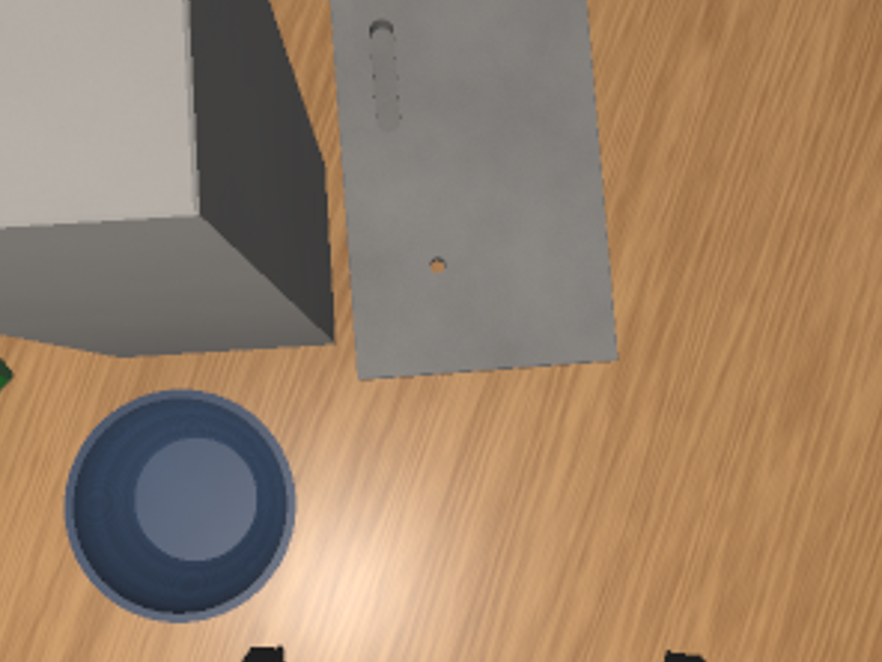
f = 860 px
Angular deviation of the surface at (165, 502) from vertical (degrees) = 90
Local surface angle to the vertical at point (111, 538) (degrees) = 37
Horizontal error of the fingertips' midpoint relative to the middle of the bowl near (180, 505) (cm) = 10
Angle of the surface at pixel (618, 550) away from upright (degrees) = 90
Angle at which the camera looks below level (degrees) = 84
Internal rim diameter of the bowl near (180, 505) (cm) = 9
